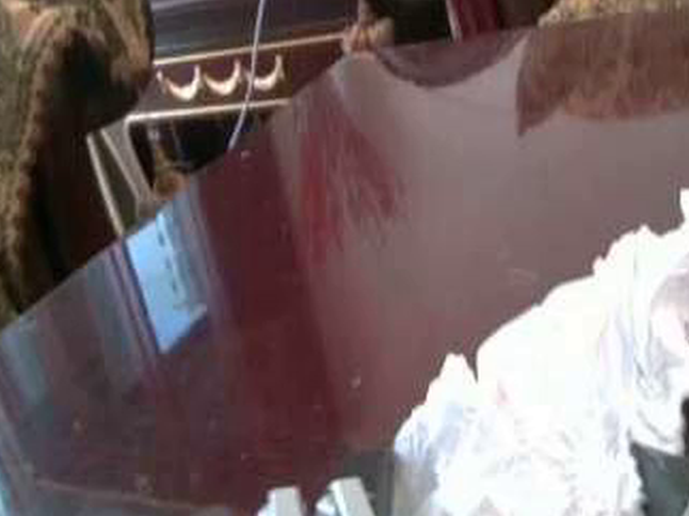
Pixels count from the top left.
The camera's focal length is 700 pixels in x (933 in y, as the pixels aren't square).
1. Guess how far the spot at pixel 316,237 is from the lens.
16.0 inches
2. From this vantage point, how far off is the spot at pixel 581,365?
9.1 inches
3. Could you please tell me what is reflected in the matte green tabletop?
The tabletop is actually glossy and dark reddish-brown, and it reflects a bright, window-like patch of light.
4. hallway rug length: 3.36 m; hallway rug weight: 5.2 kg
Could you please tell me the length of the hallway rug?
The hallway rug is 3.36 m long.
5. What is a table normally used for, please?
Putting things on
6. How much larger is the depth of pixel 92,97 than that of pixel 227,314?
22.5 inches
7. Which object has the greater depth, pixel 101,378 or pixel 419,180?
Pixel 419,180
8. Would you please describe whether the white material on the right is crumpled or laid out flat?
The white material is crumpled.
